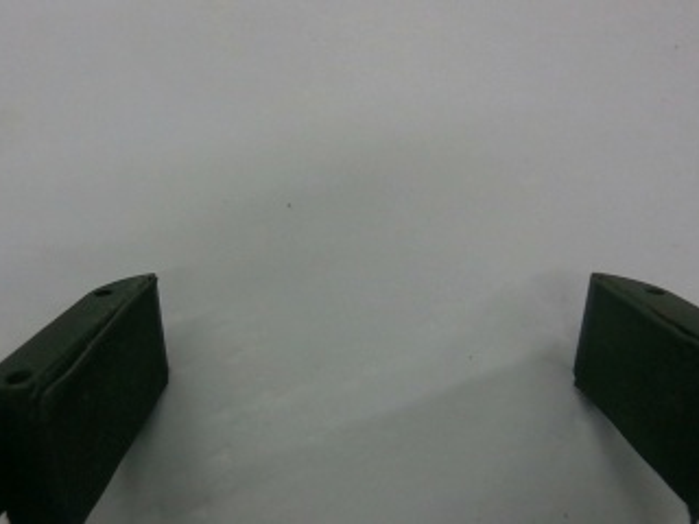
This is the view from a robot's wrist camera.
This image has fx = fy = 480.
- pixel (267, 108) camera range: 14.7 cm.
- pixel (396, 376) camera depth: 11.6 cm.
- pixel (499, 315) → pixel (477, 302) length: 0.6 cm.
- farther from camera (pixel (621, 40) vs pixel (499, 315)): Pixel (621, 40).
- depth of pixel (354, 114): 14.8 cm.
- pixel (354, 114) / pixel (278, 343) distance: 7.5 cm.
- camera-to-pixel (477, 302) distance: 12.6 cm.
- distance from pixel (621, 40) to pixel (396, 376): 14.8 cm.
